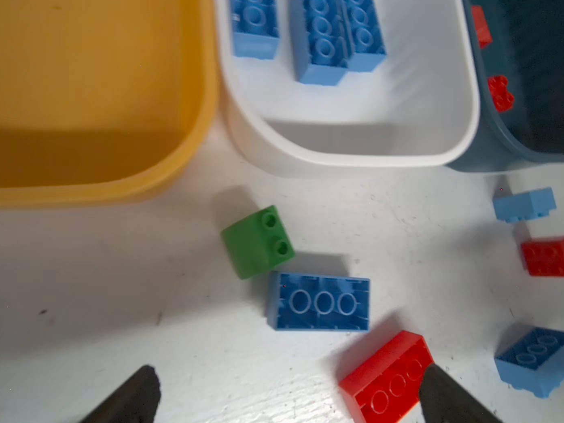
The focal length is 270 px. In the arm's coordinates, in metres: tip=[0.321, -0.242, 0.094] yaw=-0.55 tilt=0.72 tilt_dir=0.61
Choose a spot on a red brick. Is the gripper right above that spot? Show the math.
Red brick: pixel (386, 384)
Going straight down, the gripper lands at: (240, 333)
Gap right in the picture: about 0.091 m
Gap up in the picture: about -0.032 m
Picture right, in the arm's axes = (cos(yaw), sin(yaw)) = (cos(-0.55), sin(-0.55)) = (0.853, -0.523)
Picture up, in the arm's axes = (-sin(yaw), cos(yaw)) = (0.523, 0.853)
Move = gap right * picture right + gap up * picture up = 0.091 * (0.853, -0.523) + (-0.032) * (0.523, 0.853) = (0.061, -0.075) m
New position = tip + move = (0.321, -0.242) + (0.061, -0.075) = (0.382, -0.317) m
Distance to move = sqrt(0.061^2 + (-0.075)^2) = 0.097 m
Lined up (within 0.02 m)? 0.097 >= 0.02, so no
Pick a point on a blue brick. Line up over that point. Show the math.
Blue brick: pixel (318, 301)
Going straight down, the gripper lands at: (240, 333)
Gap right in the picture: about 0.046 m
Gap up in the picture: about 0.018 m
Picture right, in the arm's axes = (cos(yaw), sin(yaw)) = (cos(-0.55), sin(-0.55)) = (0.853, -0.523)
Picture up, in the arm's axes = (-sin(yaw), cos(yaw)) = (0.523, 0.853)
Move = gap right * picture right + gap up * picture up = 0.046 * (0.853, -0.523) + 0.018 * (0.523, 0.853) = (0.049, -0.009) m
New position = tip + move = (0.321, -0.242) + (0.049, -0.009) = (0.370, -0.251) m
Distance to move = sqrt(0.049^2 + (-0.009)^2) = 0.050 m
Lined up already (within 0.02 m)? 0.050 >= 0.02, so no
